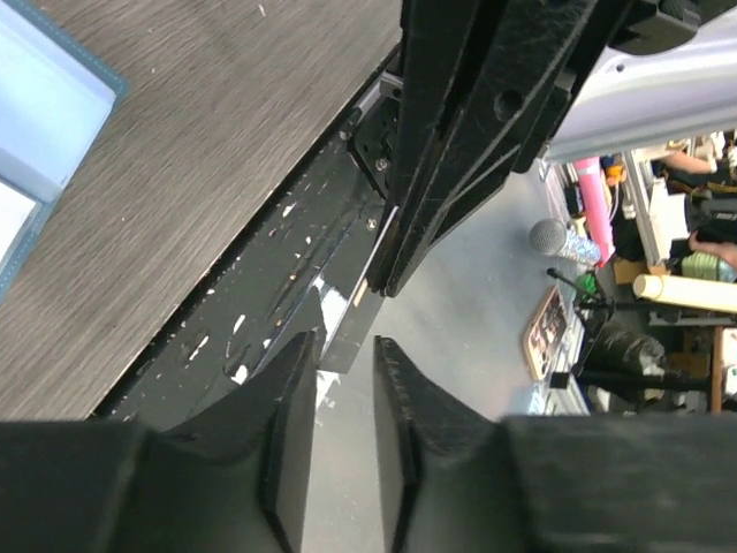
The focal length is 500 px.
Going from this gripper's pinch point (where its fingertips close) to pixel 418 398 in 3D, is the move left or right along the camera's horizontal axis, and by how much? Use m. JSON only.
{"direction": "right", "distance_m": 0.018}

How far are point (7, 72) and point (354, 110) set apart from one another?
0.882 ft

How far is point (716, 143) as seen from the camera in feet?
3.723

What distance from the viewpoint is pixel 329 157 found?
0.406 metres

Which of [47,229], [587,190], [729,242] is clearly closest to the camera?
[47,229]

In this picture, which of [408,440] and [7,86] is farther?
[7,86]

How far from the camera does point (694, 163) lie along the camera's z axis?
1176 mm

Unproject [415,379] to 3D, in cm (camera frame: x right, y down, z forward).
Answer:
(0.9, 2.1, 10.2)

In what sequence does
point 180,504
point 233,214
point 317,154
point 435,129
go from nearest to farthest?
point 180,504 → point 435,129 → point 233,214 → point 317,154

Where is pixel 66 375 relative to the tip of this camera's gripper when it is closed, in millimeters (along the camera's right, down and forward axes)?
(-144, 31, 95)

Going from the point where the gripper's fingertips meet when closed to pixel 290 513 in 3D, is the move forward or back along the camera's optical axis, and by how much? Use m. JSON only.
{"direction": "back", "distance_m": 0.048}

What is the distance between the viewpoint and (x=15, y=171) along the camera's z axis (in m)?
0.222

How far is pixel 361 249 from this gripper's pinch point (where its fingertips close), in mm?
280

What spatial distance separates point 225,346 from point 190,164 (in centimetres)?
11.7

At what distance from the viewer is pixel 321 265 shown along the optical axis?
0.390 meters

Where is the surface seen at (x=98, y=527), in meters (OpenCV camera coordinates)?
(-0.018, 0.017, 0.032)

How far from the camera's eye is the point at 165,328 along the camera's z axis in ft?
0.949

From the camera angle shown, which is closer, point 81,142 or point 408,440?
point 408,440

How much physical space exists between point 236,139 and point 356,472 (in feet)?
0.900

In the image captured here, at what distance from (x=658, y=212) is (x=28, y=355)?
1399 millimetres

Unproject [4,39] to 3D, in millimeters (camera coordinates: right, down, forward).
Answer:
(-167, -108, 219)

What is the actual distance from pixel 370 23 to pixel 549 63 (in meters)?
0.358

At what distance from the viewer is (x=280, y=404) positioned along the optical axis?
0.088 metres

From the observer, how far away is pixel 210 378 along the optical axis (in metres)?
0.308

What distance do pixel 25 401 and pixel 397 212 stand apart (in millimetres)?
199

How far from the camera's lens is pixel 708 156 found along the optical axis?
1160 mm

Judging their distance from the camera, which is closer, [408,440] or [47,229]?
[408,440]
